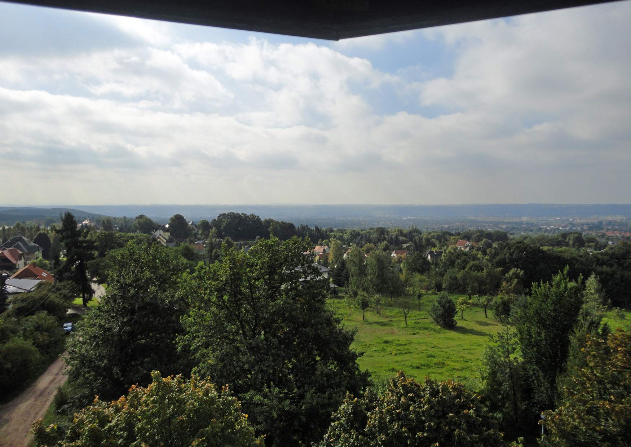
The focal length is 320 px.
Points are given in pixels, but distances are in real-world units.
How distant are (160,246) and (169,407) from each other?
1329 centimetres

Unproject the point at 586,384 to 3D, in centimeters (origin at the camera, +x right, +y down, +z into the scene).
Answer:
(676, 403, 805)

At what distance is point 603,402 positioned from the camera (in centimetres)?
707

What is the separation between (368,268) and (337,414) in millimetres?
30799

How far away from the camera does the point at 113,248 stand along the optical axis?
4109cm

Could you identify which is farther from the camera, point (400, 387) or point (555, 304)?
point (555, 304)

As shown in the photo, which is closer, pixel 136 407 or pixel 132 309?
pixel 136 407

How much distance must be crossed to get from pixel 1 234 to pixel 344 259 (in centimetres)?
3982

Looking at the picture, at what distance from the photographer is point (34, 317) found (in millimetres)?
18016

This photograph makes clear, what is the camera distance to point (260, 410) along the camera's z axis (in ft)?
24.8

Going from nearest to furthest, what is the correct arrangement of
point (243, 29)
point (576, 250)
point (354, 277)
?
point (243, 29) → point (354, 277) → point (576, 250)

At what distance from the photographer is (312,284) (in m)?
10.0

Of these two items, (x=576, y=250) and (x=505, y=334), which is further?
(x=576, y=250)

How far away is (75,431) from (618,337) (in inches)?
456

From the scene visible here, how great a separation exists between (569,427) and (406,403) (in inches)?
173

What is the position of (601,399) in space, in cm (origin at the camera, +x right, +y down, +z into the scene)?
(677, 418, 764)

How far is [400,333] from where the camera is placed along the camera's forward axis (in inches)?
934

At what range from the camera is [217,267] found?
10156mm

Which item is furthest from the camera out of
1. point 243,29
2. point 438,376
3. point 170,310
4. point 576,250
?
point 576,250

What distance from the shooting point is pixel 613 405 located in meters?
6.91

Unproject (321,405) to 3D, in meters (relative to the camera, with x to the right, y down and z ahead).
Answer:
(0.14, 4.49, 7.97)

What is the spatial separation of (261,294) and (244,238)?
71248 millimetres

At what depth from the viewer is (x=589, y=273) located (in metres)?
42.0
